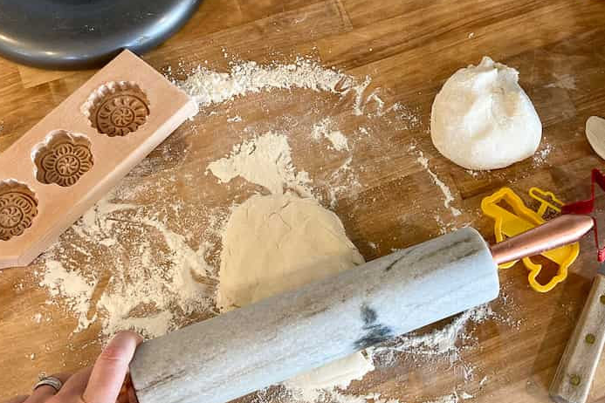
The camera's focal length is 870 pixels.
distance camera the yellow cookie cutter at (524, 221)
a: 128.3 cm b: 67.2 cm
b
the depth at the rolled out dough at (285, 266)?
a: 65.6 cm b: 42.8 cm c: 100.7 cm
a
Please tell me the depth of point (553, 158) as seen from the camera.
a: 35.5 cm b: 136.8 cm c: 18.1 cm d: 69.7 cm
d
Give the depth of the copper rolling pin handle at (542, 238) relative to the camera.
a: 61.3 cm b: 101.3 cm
a
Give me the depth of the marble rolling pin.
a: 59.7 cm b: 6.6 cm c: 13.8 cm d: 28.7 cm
a
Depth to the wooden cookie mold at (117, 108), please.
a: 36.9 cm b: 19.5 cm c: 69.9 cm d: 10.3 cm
c
